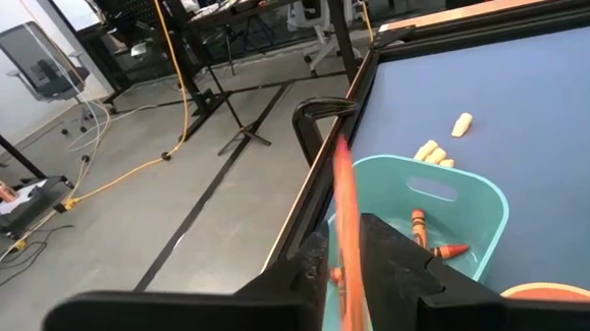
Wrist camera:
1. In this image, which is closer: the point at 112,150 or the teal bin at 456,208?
the teal bin at 456,208
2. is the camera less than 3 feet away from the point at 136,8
no
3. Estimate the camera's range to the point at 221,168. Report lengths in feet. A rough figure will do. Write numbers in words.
seven feet
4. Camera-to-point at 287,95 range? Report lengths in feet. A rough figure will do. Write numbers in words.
eight feet
